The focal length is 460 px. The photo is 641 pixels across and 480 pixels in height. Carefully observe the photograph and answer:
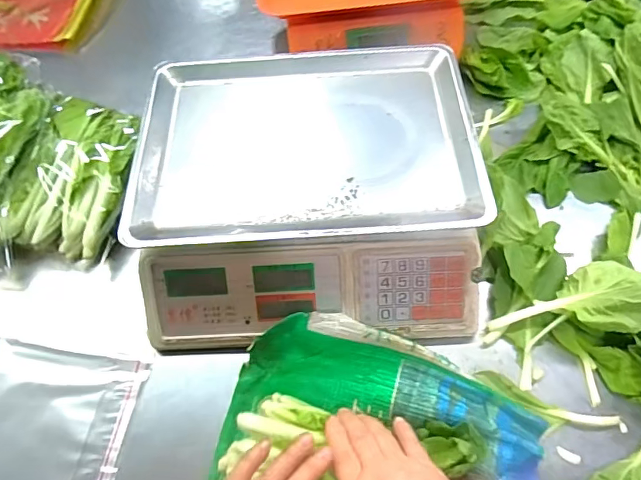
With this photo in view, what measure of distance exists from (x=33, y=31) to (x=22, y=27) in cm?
1.4

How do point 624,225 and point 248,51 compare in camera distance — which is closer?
point 624,225

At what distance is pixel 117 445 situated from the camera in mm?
441

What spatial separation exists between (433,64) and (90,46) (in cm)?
53.0

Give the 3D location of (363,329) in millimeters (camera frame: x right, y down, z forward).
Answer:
(40, 83, 427)

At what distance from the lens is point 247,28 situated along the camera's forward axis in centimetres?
73.8

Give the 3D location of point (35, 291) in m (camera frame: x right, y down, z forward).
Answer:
(-0.334, 0.060, 0.557)

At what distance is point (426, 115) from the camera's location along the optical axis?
488 millimetres

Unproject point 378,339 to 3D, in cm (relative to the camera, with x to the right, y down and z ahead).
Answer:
(5.3, 9.2, 42.4)

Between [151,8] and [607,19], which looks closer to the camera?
[607,19]

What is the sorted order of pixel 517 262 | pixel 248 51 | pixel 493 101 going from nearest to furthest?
1. pixel 517 262
2. pixel 493 101
3. pixel 248 51

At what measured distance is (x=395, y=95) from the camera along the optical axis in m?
0.507

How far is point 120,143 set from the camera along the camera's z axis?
1.754 feet

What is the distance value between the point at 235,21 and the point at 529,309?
24.11 inches

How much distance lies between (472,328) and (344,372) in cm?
13.7

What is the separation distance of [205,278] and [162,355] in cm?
10.3

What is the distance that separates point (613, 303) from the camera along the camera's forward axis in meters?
0.429

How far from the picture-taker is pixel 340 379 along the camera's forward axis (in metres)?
0.441

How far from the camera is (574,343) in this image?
457mm

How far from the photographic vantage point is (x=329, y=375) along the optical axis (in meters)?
0.442

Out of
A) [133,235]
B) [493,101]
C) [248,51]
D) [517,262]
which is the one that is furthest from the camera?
[248,51]

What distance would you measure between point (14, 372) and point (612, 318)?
1.942 feet
